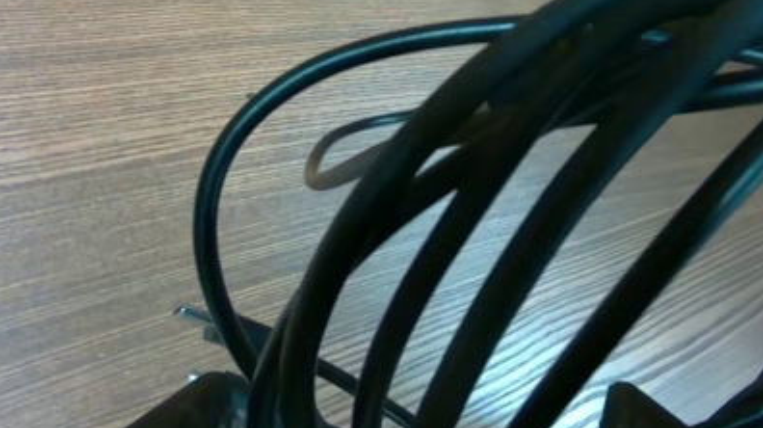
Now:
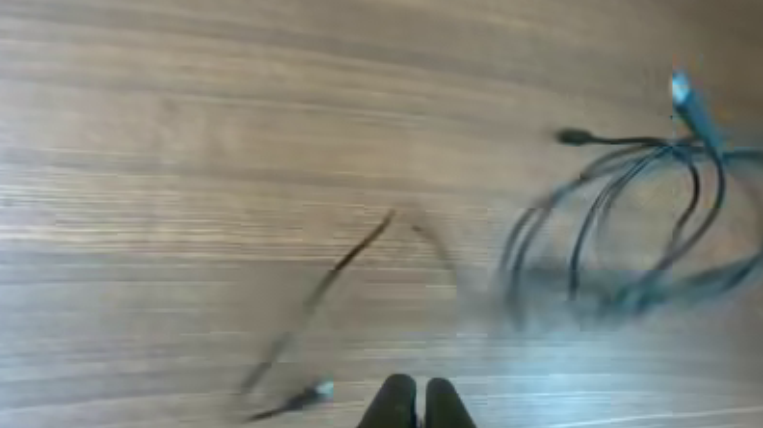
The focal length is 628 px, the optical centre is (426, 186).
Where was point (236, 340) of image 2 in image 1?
[30, 290]
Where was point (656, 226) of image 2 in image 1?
hidden
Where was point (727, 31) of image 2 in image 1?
out of view
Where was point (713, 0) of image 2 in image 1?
out of view
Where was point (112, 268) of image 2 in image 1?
out of view
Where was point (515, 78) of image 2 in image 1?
out of view
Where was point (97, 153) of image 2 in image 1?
out of view
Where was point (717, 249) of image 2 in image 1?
hidden
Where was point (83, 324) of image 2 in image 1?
out of view
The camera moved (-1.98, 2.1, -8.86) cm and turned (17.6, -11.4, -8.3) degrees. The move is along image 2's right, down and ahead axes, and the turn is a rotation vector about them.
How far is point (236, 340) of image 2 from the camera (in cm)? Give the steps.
Same point in image 1: (30, 290)
Lens distortion: small
Corrected for the turn = (30, 290) rotated by (-17.6, 11.4, 8.3) degrees = (139, 431)
Disparity in x = 139 - 236 = -97 px
Pixels from centre = 139 - 426 = -287 px
Depth = (focal length × move right - pixels from centre × move ahead) / disparity = (628 × (-1.98) - (-287) × (-8.86)) / (-97) = (-1243.44 - 2542.82) / (-97) = -3786.26 / (-97) = 39.0 cm
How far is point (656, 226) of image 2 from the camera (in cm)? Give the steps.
Same point in image 1: hidden, so can't triangulate
Depth ≈ 55.1 cm
